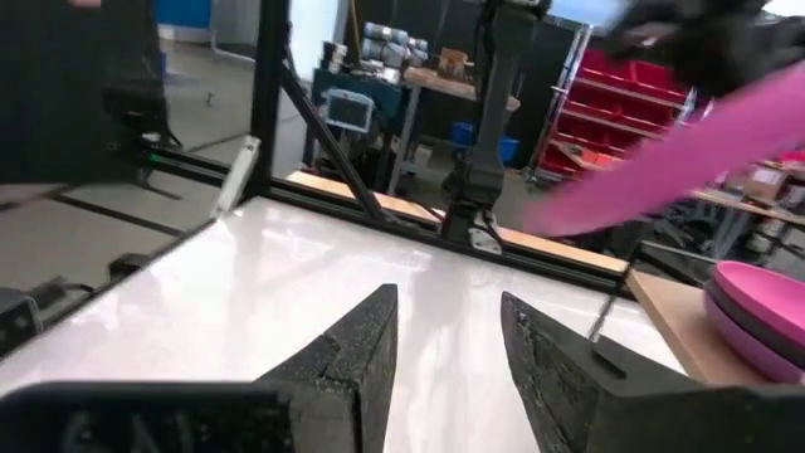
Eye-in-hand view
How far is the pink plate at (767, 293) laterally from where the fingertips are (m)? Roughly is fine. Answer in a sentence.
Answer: Taken left-right from the claw, the pink plate at (767, 293) is located 0.26 m right.
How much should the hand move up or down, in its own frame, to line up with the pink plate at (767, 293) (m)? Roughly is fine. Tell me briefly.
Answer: Go 0.09 m down.
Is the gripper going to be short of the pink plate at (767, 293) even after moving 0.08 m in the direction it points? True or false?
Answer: True
